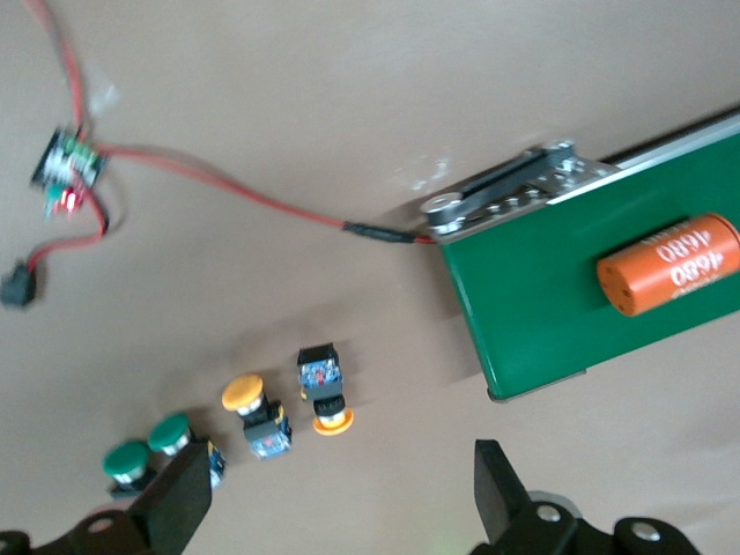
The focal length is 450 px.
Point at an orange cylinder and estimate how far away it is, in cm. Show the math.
Pixel: (695, 253)
Edge pixels: (658, 232), (685, 294)
Apparent size = √((685 − 658)² + (294 − 232)²) = 68 px
Real size ≈ 4.7 cm
Depth = focal length × real size / apparent size = 450 × 4.7 / 68 = 31.1 cm
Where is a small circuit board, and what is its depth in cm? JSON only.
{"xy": [71, 164], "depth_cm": 31.9}
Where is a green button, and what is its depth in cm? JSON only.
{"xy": [165, 434], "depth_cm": 40.6}
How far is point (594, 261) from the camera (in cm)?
33.0
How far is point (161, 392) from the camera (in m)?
0.417
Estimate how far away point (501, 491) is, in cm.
11.8
